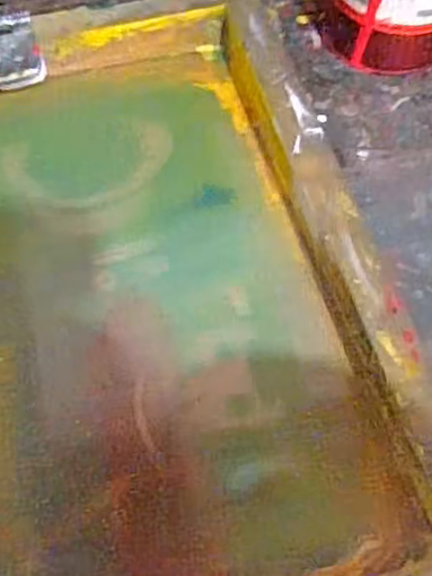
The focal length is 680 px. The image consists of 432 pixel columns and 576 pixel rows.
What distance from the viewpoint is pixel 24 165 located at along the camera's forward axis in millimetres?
487

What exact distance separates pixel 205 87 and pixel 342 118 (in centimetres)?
10.4

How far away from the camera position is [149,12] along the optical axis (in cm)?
51.4

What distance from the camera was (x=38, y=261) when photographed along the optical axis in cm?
45.5

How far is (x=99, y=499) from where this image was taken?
1.265 ft

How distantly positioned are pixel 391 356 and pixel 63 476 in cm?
20.1

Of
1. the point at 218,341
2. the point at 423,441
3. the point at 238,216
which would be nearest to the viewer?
the point at 423,441

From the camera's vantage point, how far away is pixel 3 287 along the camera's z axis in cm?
44.6

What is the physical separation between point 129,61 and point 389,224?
0.751 feet

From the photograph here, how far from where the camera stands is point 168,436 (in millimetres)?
401

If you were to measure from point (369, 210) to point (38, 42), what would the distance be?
0.264 metres

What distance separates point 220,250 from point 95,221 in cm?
8.9

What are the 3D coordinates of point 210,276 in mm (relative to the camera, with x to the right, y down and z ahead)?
(-4, -8, 452)

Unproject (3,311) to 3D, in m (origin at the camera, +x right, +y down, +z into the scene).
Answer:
(-0.136, 0.015, 0.438)

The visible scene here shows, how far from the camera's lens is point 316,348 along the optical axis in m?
0.428

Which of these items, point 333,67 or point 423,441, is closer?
point 423,441

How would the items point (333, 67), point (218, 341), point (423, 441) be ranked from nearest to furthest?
point (423, 441) < point (218, 341) < point (333, 67)

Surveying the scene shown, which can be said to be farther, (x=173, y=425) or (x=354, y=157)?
(x=354, y=157)

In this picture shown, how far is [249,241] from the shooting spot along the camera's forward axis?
18.24 inches

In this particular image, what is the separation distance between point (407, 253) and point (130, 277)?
7.35 inches

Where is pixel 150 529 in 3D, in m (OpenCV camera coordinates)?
(-0.037, 0.134, 0.377)

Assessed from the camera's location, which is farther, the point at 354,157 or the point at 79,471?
the point at 354,157

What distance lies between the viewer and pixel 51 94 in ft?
1.666
